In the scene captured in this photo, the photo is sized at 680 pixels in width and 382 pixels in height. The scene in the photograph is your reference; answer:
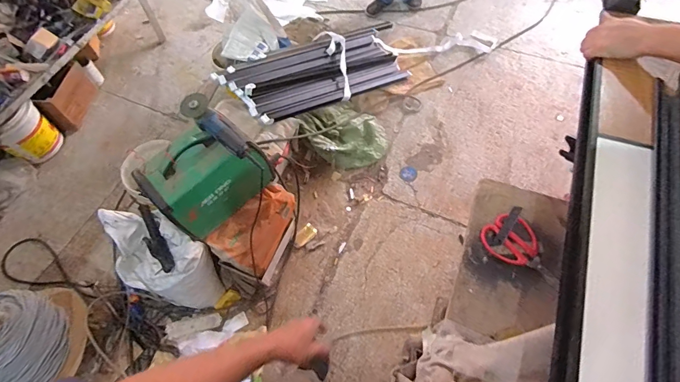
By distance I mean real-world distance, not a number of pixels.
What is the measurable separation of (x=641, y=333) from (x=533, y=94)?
187.2 centimetres

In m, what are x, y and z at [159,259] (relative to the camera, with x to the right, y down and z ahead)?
(-0.666, 0.251, 1.366)

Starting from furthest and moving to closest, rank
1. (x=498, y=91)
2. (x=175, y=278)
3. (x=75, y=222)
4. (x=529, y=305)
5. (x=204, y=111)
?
(x=498, y=91) > (x=75, y=222) > (x=175, y=278) > (x=204, y=111) > (x=529, y=305)

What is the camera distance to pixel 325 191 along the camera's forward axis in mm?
1849

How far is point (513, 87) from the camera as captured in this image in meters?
2.18

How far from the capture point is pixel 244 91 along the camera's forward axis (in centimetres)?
167.0

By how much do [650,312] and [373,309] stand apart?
3.590 ft

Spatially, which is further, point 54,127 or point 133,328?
point 54,127

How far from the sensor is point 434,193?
1833mm

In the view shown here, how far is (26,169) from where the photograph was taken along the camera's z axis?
192.8cm

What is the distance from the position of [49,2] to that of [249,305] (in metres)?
2.06

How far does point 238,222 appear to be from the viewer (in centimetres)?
143.2

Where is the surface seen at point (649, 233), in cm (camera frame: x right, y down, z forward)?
(49.1, 6.7, 62.7)

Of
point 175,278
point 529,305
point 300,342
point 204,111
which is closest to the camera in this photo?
point 300,342

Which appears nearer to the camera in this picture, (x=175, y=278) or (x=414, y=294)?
(x=175, y=278)

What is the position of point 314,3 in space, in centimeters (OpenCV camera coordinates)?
(-18.0, -131.0, 260.1)

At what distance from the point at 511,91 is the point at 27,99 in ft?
8.37

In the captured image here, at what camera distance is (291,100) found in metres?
1.73

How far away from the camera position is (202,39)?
251.4cm

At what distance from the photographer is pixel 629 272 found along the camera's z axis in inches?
23.61

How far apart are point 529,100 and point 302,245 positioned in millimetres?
1476

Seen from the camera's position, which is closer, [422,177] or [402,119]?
[422,177]
